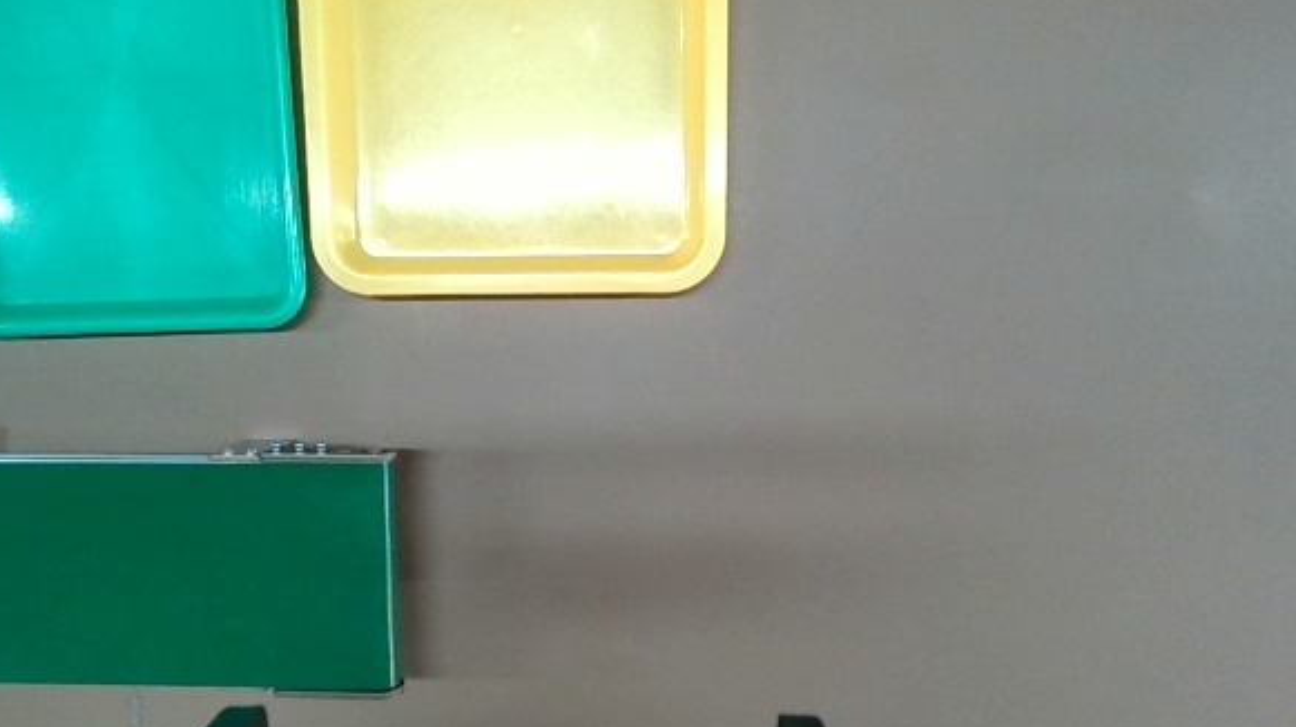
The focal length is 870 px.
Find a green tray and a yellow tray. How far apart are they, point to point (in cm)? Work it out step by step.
Green tray: at (94, 32), depth ≈ 56.4 cm
Yellow tray: at (516, 39), depth ≈ 55.5 cm
Offset across the image ≈ 27.9 cm
Depth offset = 56.4 - 55.5 = 0.9 cm
Straight-line distance = sqrt(offset across the image^2 + depth offset^2) = sqrt(27.9^2 + 0.9^2) = 27.9 cm
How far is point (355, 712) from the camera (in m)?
0.63
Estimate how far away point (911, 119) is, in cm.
55.3
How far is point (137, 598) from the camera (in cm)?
54.6
